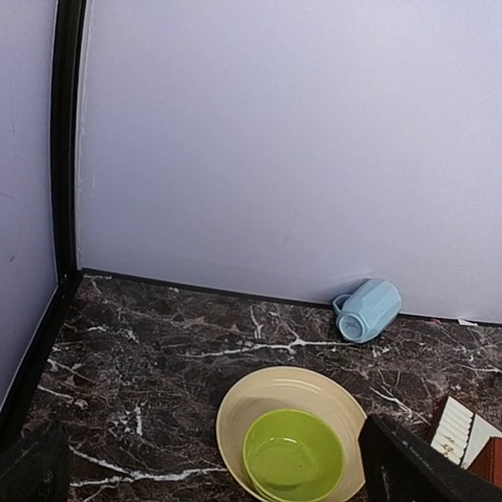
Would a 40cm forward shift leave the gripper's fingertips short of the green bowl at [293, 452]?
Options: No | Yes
No
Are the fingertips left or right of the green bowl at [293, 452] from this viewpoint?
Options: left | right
left
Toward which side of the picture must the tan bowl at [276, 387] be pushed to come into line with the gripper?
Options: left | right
left
